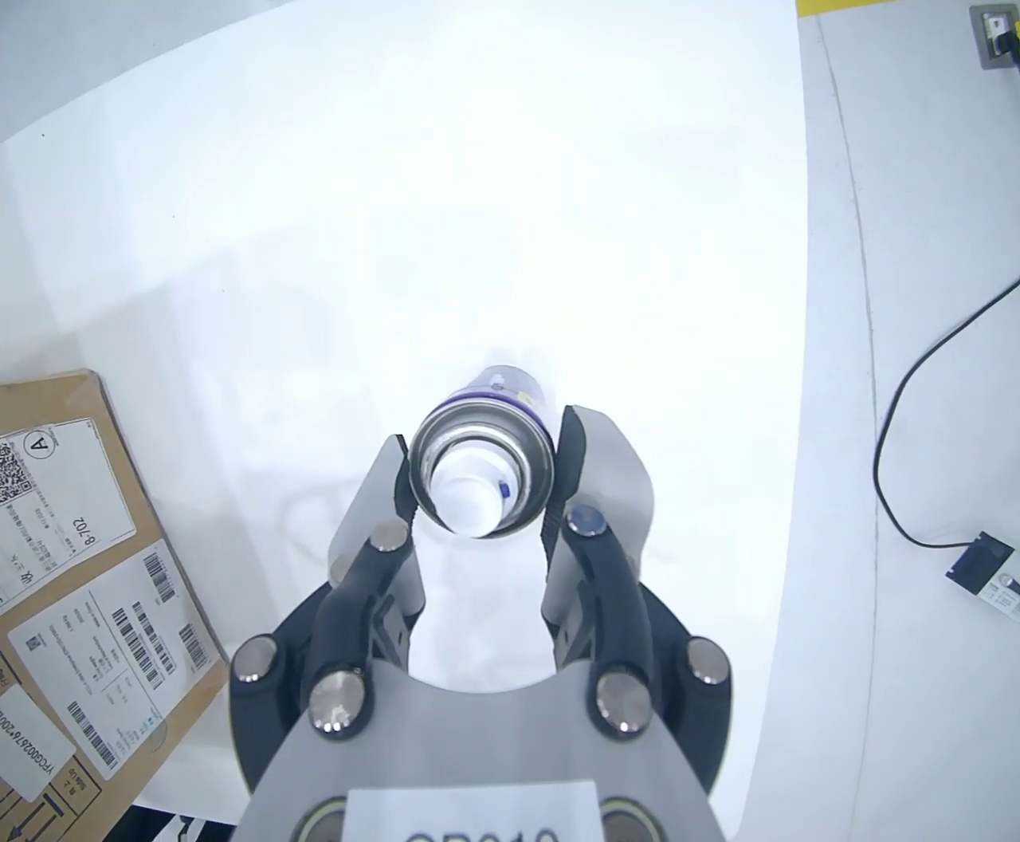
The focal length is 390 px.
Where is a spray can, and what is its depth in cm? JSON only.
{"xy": [480, 457], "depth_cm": 8.9}
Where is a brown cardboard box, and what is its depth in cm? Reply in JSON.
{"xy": [111, 662], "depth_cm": 19.6}
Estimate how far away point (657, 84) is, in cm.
15.4
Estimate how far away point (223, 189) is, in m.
0.183
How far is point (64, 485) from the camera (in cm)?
19.9
